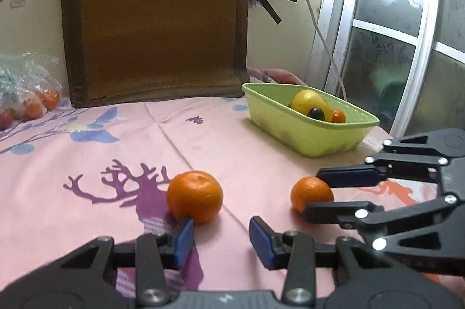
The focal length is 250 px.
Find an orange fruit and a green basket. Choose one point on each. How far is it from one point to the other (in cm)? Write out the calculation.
Orange fruit: pixel (195, 194), depth ≈ 15.6 cm
Green basket: pixel (314, 138), depth ≈ 25.9 cm
Offset in the image plane ≈ 12.7 cm
Depth offset = 25.9 − 15.6 = 10.3 cm
Straight-line distance = √(offset in the image plane² + depth offset²) = √(12.7² + 10.3²) = 16.4 cm
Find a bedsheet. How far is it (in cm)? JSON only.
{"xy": [66, 178], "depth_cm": 18.7}
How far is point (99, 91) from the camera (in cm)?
39.2
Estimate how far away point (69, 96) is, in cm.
37.1
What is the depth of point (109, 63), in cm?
38.4
